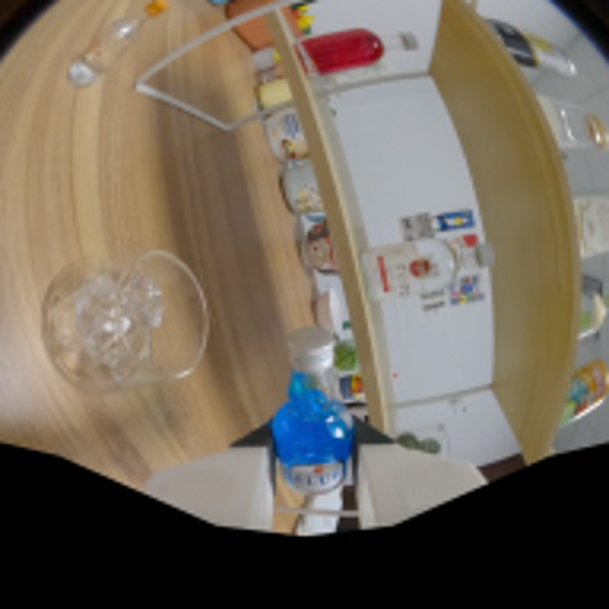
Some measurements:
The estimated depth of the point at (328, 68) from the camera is 6.0 inches.
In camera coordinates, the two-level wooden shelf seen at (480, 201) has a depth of 11.0 inches.
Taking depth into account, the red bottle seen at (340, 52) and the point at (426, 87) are 79.9 inches apart.
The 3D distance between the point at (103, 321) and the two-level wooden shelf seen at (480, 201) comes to 15.1 inches.
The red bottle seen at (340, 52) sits 5.4 inches from the camera.
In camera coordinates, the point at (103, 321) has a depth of 4.0 inches.
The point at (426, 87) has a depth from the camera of 54.0 inches.
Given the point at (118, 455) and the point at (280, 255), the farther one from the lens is the point at (280, 255).
